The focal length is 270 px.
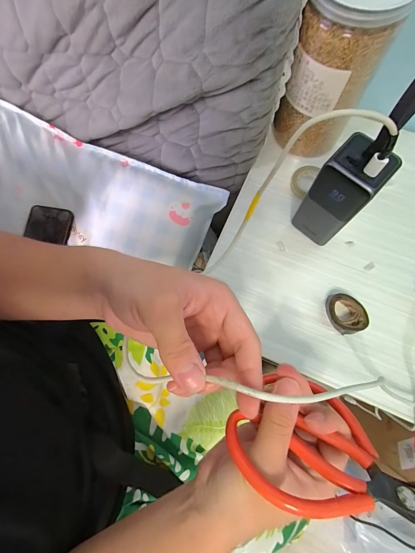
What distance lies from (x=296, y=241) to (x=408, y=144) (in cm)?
22.2

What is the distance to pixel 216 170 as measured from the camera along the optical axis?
409 millimetres

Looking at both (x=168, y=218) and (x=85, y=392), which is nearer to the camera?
(x=85, y=392)

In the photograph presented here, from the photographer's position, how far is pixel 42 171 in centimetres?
45.0

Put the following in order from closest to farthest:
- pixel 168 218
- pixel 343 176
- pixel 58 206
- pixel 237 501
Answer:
pixel 237 501 < pixel 343 176 < pixel 168 218 < pixel 58 206

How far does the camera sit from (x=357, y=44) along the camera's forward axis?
0.827 ft

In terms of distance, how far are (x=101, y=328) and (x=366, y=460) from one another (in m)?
0.33

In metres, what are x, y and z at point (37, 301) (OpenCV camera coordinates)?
(-0.140, 0.021, 0.225)

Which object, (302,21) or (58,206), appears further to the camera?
(58,206)

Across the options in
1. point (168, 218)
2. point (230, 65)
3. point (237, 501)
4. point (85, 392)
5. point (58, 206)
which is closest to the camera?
point (237, 501)

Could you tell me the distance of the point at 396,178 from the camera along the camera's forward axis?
1.261 ft

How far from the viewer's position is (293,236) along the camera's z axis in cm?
36.8

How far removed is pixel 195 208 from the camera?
1.317ft

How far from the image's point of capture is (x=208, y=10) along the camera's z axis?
0.816ft

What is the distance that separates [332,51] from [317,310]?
272 millimetres

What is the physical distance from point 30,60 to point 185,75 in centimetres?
24.7

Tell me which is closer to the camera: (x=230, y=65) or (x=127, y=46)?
(x=230, y=65)

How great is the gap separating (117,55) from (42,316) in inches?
12.64

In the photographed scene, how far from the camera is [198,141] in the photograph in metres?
0.39

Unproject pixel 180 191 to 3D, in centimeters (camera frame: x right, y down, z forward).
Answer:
(-4.0, -12.7, 40.8)

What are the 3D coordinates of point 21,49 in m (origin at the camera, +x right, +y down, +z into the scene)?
(-0.247, -0.302, 0.363)

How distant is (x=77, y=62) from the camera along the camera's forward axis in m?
0.36

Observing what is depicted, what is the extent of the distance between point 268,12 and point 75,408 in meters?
0.42
